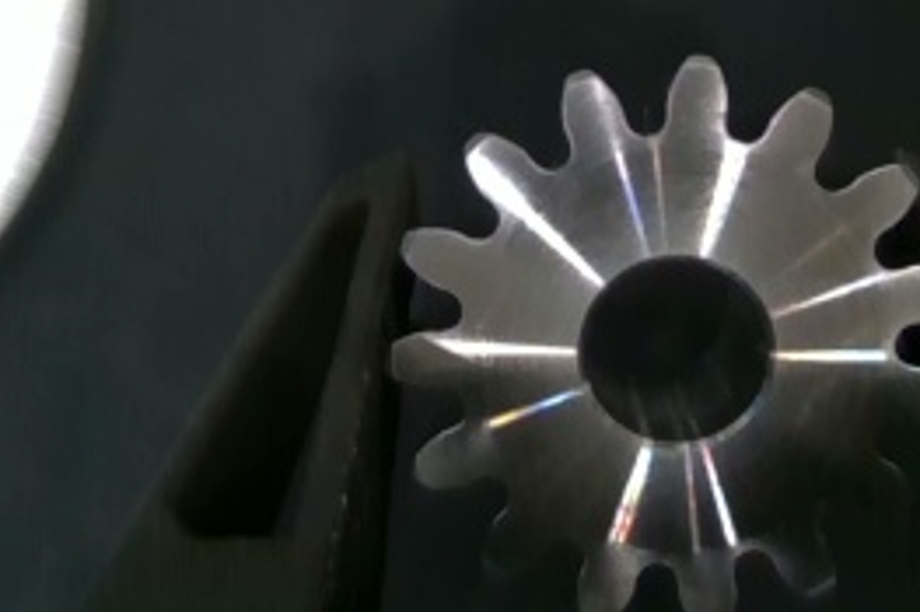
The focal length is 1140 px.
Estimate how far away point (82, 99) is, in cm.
17.4
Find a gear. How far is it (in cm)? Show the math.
Location: (662, 358)
Edge pixels: (506, 565), (829, 109)
Span in the image = sqrt((829 - 506)^2 + (565 - 109)^2) = 559 px
True span ≈ 4.7 cm
Depth = focal length * true span / span in the image = 1140 * 4.7 / 559 = 9.6 cm
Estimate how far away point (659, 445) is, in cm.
9.3
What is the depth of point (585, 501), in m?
0.09
